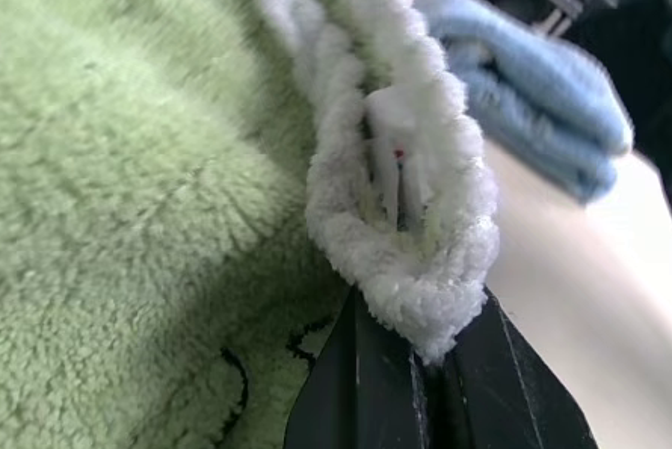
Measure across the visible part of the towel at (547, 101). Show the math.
Actual size ≈ 14.8 cm
Opposite edges: (426, 17), (622, 154)
Size in the image = sqrt((622 - 426)^2 + (154 - 17)^2) = 239 px
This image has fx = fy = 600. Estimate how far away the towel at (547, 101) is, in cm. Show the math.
Distance from the camera = focal length * actual size / size in the image = 600 * 14.8 / 239 = 37.2 cm
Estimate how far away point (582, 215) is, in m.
0.366
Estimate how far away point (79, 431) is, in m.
0.071
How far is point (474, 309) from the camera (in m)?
0.069
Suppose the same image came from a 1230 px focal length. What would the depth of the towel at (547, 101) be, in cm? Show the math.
Distance from the camera = focal length * actual size / size in the image = 1230 * 14.8 / 239 = 76.2 cm
